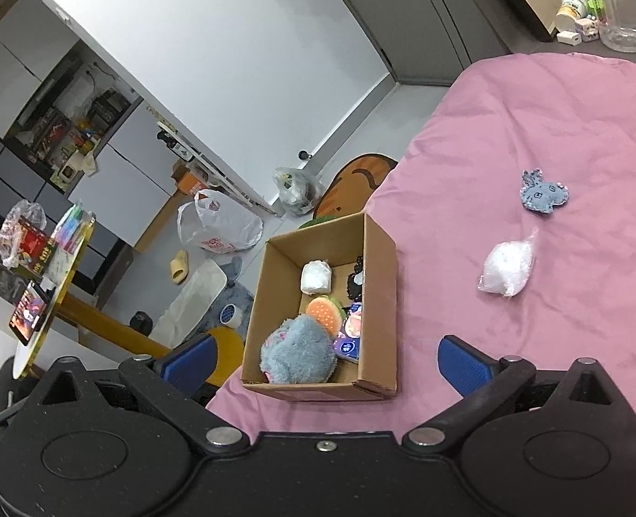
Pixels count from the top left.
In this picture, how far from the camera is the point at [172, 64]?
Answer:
99.8 cm from the camera.
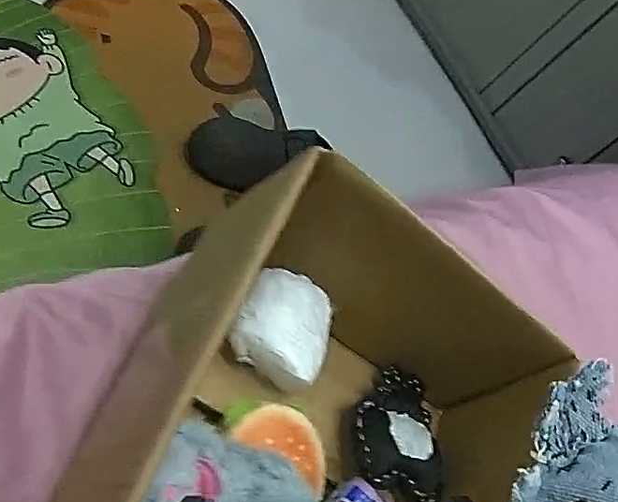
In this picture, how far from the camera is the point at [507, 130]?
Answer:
138.2 cm from the camera.
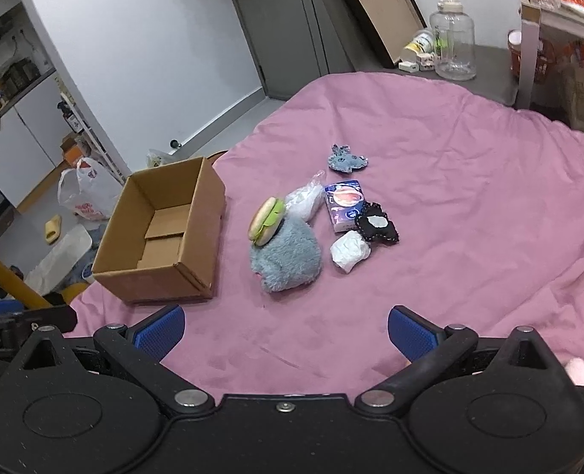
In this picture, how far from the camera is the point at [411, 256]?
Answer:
37.4 cm from the camera.
